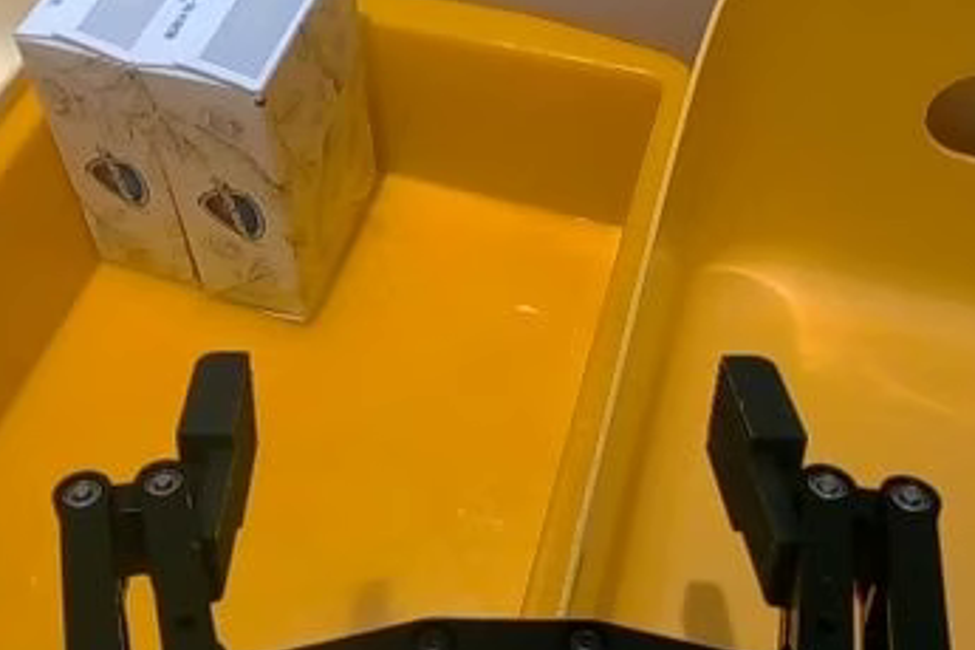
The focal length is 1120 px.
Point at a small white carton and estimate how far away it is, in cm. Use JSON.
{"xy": [196, 43], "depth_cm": 27.0}
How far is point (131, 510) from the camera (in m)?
0.14
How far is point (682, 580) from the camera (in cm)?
28.8
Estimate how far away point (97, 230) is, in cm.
33.7
